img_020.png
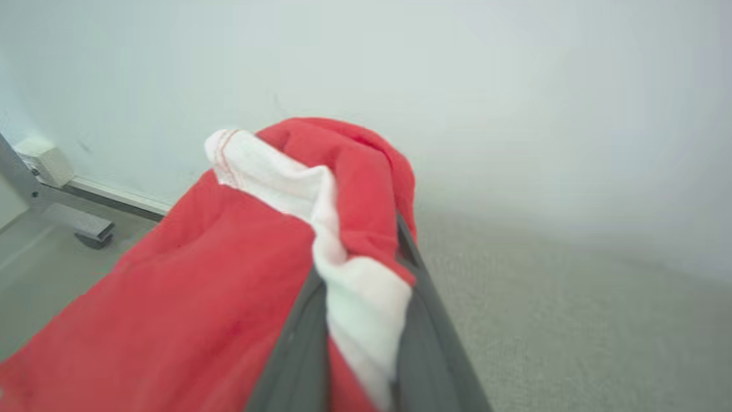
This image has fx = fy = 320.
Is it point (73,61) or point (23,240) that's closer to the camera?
Point (73,61).
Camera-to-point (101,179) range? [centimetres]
Approximately 60.2cm.
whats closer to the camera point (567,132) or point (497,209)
Point (567,132).
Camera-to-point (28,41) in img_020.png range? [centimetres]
Approximately 43.8cm.
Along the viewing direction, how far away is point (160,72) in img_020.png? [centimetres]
Approximately 41.6cm.
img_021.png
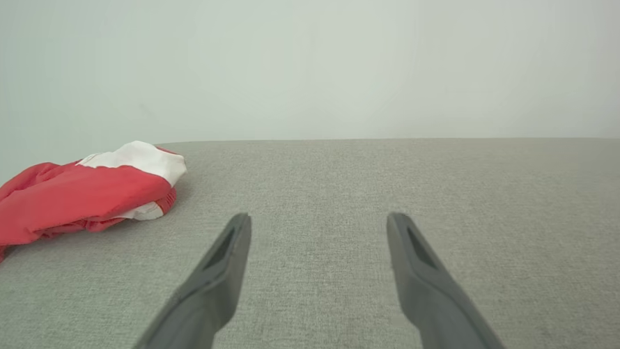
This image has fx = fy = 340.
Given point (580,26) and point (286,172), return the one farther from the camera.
Point (580,26).
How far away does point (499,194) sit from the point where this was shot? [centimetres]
Approximately 32.4cm.
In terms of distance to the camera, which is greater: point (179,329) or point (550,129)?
Point (550,129).
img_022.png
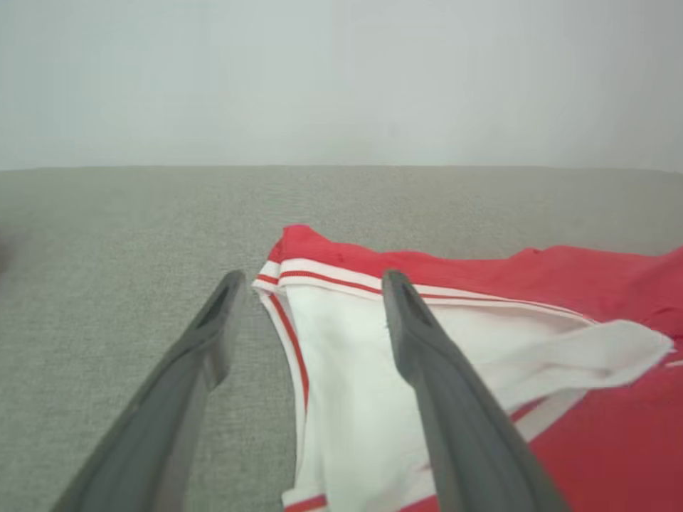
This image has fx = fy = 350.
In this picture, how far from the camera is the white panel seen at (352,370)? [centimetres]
Approximately 16.9cm.
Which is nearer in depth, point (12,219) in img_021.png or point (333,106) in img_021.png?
Point (12,219) in img_021.png.
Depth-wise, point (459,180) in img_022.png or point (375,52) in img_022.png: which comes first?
Point (459,180) in img_022.png.
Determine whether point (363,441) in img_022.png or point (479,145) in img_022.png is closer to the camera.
Point (363,441) in img_022.png.
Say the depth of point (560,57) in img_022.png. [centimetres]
Approximately 55.0cm.
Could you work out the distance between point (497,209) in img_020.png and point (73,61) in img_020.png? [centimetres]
Approximately 64.4cm.
